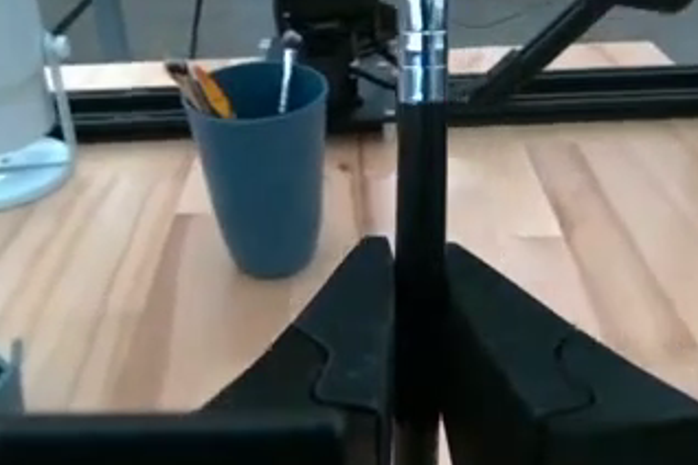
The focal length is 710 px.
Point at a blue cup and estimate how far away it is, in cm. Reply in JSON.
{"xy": [262, 172], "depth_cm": 40.7}
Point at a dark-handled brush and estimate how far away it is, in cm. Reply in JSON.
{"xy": [415, 84], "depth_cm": 9.3}
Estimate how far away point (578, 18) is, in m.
0.584
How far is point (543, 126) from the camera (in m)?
0.629
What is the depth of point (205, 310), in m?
0.441
